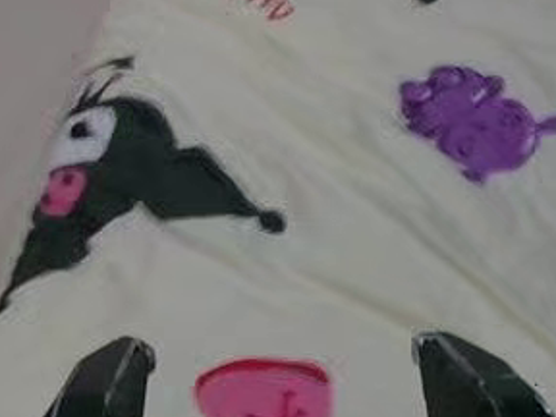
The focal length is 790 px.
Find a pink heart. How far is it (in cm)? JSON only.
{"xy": [263, 412], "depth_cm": 38.7}
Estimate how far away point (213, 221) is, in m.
0.485
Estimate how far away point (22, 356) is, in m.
0.415
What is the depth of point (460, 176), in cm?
51.1
